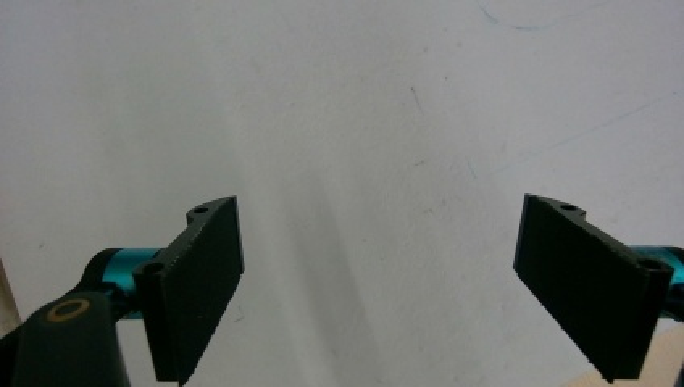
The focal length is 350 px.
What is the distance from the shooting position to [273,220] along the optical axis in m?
0.192

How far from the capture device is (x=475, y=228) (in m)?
0.200

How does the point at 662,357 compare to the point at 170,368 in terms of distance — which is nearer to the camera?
the point at 170,368

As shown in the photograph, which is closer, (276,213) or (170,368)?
(170,368)

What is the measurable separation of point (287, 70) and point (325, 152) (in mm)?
54

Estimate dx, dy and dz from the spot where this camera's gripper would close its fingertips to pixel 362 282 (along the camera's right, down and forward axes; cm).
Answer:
(0.2, 4.2, 7.8)

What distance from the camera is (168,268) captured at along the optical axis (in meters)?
0.066

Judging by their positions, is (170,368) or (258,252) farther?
(258,252)

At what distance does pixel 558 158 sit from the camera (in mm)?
210

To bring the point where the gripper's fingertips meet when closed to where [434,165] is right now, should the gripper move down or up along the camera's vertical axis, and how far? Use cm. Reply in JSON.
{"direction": "up", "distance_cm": 2.3}

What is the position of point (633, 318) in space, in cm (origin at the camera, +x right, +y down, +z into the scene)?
(5.6, 2.4, 6.7)

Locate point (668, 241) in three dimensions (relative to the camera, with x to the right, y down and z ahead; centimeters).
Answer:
(19.5, 2.9, 20.8)

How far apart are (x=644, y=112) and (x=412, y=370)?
0.700 feet

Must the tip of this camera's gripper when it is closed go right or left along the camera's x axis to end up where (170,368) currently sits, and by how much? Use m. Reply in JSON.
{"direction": "left", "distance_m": 0.042}

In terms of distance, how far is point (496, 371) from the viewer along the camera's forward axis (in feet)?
0.623

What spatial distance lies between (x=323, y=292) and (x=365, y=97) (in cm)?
11.3

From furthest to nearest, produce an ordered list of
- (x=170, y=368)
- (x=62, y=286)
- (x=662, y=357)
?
(x=662, y=357)
(x=62, y=286)
(x=170, y=368)

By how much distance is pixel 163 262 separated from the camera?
69mm

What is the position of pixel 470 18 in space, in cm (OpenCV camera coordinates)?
(8.1, -10.9, 21.8)

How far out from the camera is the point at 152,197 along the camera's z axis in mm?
188

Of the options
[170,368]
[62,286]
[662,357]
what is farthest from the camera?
[662,357]

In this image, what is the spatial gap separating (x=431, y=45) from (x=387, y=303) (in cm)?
15.5

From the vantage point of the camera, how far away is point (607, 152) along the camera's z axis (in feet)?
0.699

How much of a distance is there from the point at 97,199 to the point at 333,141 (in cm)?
13.0

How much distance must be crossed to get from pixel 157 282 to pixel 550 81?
0.787 feet

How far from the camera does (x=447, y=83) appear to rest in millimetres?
211

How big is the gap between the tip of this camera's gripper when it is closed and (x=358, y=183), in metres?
0.087
